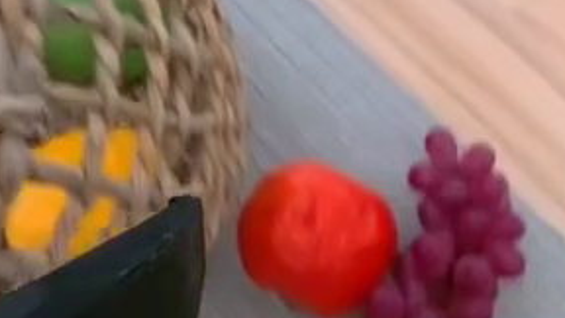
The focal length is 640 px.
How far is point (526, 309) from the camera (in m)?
0.332
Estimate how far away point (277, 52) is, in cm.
41.4
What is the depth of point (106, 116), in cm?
18.8
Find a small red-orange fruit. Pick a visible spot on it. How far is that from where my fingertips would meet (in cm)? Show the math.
Where the fingertips would meet: pixel (420, 223), depth ≈ 10.9 cm
Small red-orange fruit: pixel (316, 234), depth ≈ 27.9 cm
Ahead = object depth - fingertip depth = 27.9 - 10.9 = 17.0 cm
Right of the fingertips ≈ -2.9 cm
Down from the fingertips ≈ 3.4 cm
Straight-line distance = sqrt(ahead^2 + right^2 + down^2) = sqrt(17.0^2 + (-2.9)^2 + 3.4^2) = 17.6 cm
